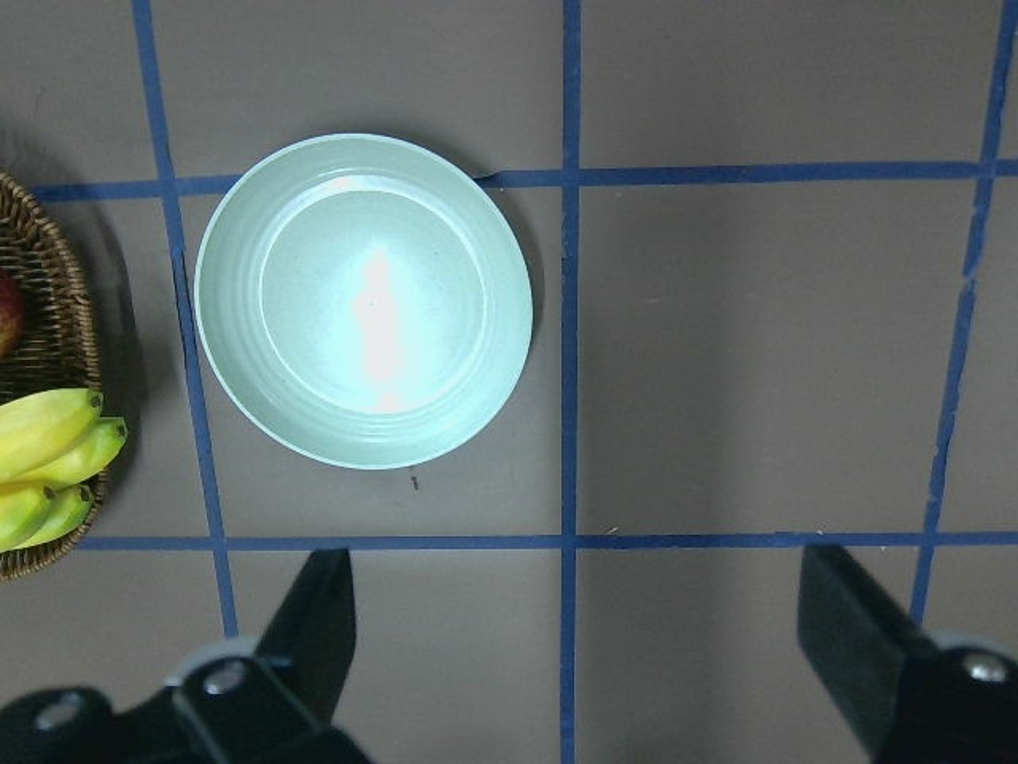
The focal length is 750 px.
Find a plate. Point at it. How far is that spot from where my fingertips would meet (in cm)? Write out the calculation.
Where the fingertips would meet: pixel (575, 560), depth ~ 15.9 cm
Plate: pixel (366, 309), depth ~ 45.1 cm
Forward = object depth - fingertip depth = 45.1 - 15.9 = 29.2 cm
Right of the fingertips ~ -10.5 cm
Down from the fingertips ~ -8.1 cm
Straight-line distance = sqrt(forward**2 + right**2 + down**2) = sqrt(29.2**2 + (-10.5)**2 + (-8.1)**2) = 32.1 cm
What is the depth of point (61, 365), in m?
0.461
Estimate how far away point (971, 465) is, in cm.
47.8
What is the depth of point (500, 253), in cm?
42.9
